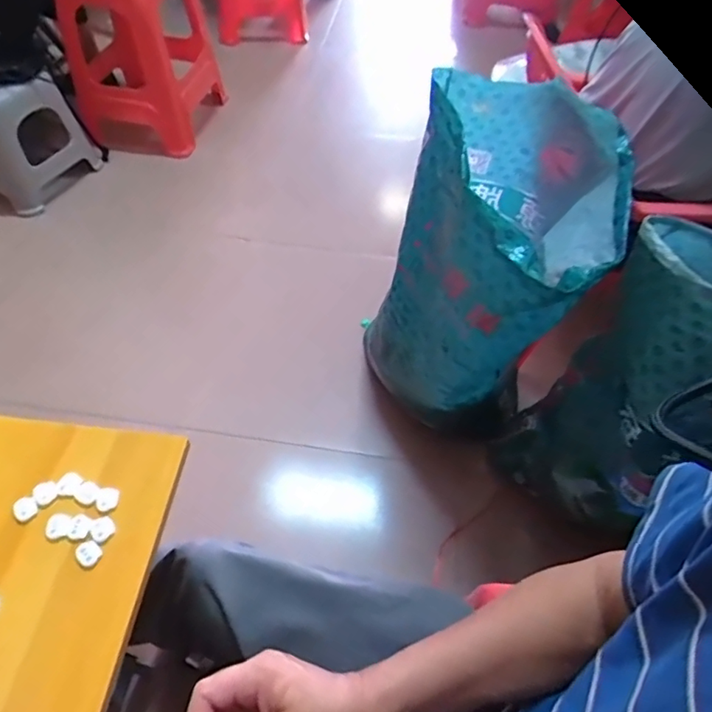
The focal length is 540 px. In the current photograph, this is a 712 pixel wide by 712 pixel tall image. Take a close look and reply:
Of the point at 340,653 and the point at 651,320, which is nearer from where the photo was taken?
the point at 340,653

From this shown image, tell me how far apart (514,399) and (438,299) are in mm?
440

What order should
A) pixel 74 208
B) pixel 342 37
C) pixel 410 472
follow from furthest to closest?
pixel 342 37 → pixel 74 208 → pixel 410 472

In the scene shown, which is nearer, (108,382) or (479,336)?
(479,336)

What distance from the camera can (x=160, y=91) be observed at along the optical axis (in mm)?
1547

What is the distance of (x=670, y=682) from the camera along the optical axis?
0.909ft

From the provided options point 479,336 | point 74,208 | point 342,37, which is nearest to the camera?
point 479,336

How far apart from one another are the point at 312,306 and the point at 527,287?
0.713 metres

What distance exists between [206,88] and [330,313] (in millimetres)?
977

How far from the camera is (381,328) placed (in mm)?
1037

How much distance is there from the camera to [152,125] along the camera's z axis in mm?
1658

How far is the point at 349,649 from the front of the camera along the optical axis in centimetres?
53.2

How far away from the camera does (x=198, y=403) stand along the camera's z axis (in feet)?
3.732

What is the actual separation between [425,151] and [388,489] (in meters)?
0.692

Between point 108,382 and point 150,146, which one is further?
point 150,146

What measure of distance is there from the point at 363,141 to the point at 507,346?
210.4 centimetres

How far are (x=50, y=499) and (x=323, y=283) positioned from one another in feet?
2.850

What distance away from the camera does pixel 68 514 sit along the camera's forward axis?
1.683 ft

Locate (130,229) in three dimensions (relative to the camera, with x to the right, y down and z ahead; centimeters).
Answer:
(-70.6, -39.6, 170.2)

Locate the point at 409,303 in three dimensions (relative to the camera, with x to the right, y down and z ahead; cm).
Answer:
(9.2, -9.1, 93.2)

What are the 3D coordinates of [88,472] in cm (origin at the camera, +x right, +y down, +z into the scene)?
(-26.3, 11.4, 53.5)

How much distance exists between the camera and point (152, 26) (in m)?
1.403

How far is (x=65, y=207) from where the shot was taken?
63.97 inches
